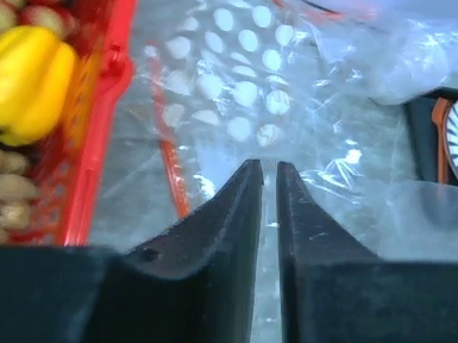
the yellow pepper offset from the jaw tips along pointing direction:
5 inches
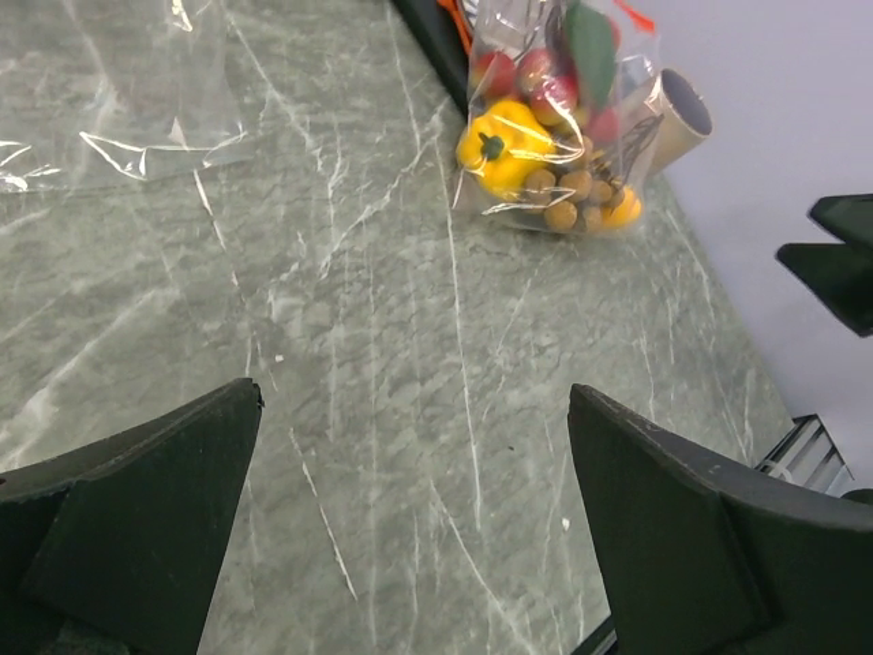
the food at (505, 143) offset from the jaw tips along pointing direction:
12 inches
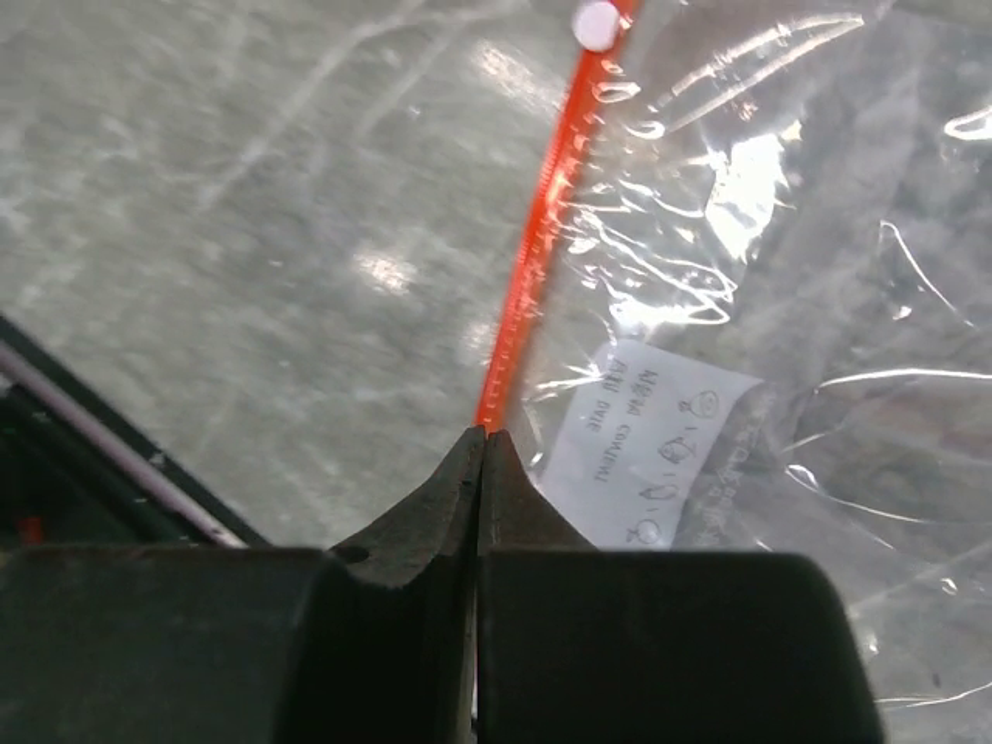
the thin orange-red zipper strip offset from the jaw tips along pointing direction:
5 inches
